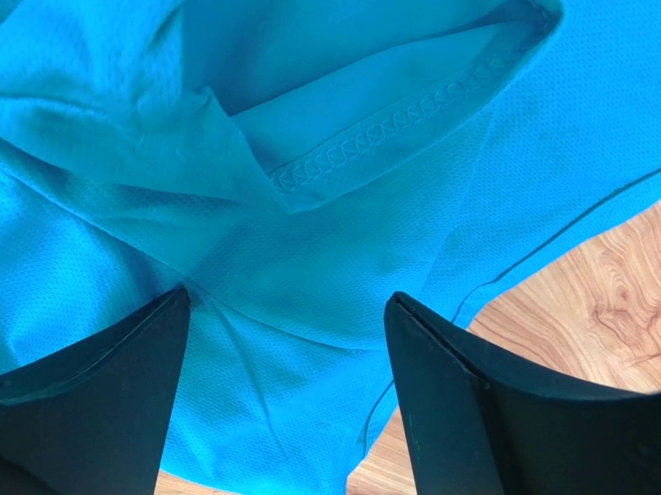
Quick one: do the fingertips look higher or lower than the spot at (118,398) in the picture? higher
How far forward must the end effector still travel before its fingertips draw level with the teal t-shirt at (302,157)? 1.0 in
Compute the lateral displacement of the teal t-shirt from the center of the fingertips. 0.2 in right
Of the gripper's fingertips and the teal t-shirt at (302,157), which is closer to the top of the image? the teal t-shirt at (302,157)
